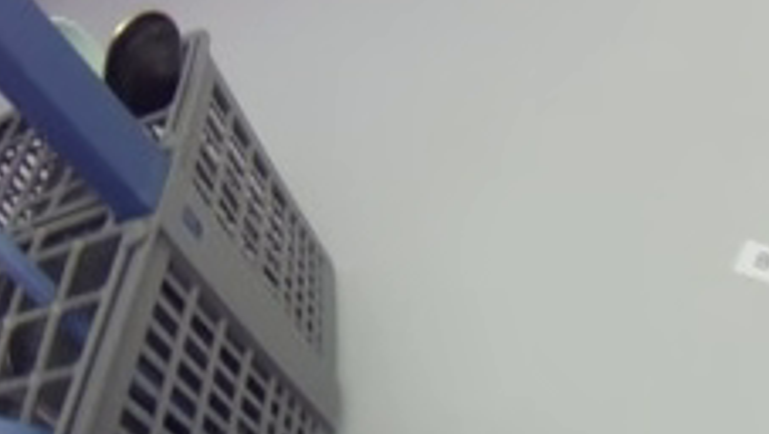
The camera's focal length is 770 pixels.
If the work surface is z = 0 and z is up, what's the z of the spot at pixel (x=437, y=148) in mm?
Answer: approx. 0 millimeters
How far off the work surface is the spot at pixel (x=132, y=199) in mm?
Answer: approx. 119 millimeters
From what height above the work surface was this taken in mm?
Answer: approx. 217 millimeters
